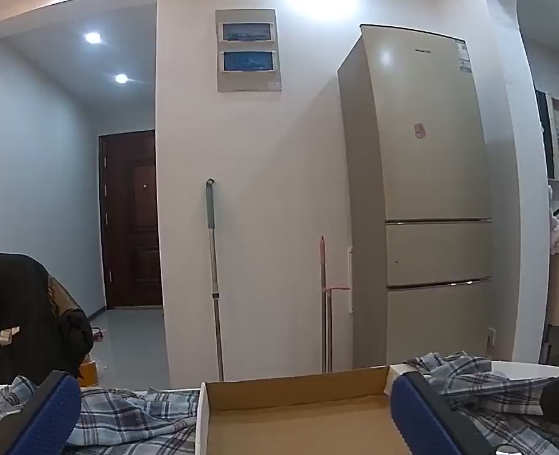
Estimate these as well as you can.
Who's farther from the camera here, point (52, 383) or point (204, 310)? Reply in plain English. In this photo, of point (52, 383) and point (204, 310), the more distant one is point (204, 310).
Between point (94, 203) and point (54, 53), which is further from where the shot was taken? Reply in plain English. For point (54, 53) versus point (94, 203), the deeper object is point (94, 203).
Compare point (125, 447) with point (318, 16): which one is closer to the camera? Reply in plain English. The nearer to the camera, of point (125, 447) and point (318, 16), is point (125, 447).
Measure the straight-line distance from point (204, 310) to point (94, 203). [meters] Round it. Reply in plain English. In the real scene, point (204, 310) and point (94, 203) are separated by 3.1 m, point to point.
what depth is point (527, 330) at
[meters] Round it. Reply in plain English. Looking through the camera, point (527, 330) is about 1.5 m away.
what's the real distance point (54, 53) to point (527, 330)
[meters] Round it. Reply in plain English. The distance separating point (54, 53) and point (527, 330) is roughly 3.7 m.
